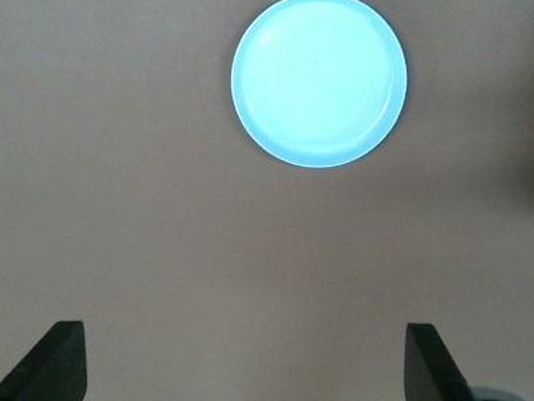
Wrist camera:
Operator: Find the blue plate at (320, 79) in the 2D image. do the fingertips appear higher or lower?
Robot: The fingertips are lower in the 2D image.
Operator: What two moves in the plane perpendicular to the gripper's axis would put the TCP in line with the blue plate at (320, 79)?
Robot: Adjust 5.4cm to the right and 10.0cm up.
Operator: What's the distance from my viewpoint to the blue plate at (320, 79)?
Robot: I'd say 58.8cm.
